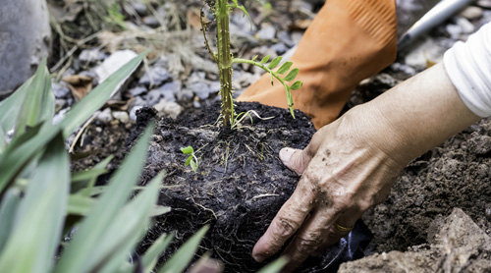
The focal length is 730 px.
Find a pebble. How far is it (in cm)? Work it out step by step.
Pixel: (155, 77)
Edges: (138, 81), (169, 73)
Apparent size = √((169 − 138)² + (81 − 73)²) = 32 px
Real size ≈ 5.0 cm
Distance = focal length × real size / apparent size = 730 × 5.0 / 32 = 114.1 cm
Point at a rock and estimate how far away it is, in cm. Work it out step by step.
Pixel: (114, 66)
Edges: (99, 83), (129, 50)
Apparent size = √((129 − 99)² + (83 − 50)²) = 45 px
Real size ≈ 7.1 cm
Distance = focal length × real size / apparent size = 730 × 7.1 / 45 = 115.2 cm
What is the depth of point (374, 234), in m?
0.882
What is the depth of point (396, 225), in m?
0.855
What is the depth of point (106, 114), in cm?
109.6
